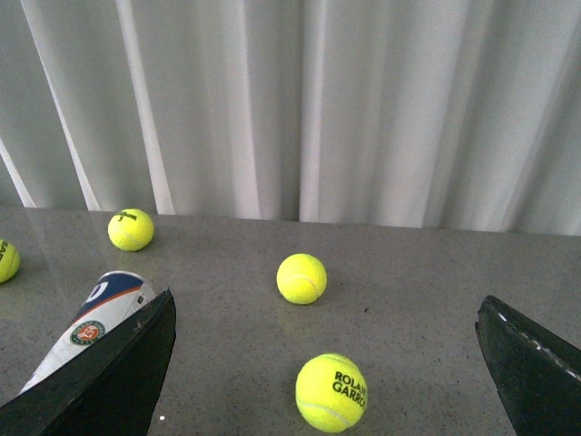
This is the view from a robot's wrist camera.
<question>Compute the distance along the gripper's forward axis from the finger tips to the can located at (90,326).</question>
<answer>Approximately 17.1 centimeters.</answer>
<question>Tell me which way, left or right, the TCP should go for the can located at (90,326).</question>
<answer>Left.</answer>
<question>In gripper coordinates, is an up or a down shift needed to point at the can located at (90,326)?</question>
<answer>Down.</answer>
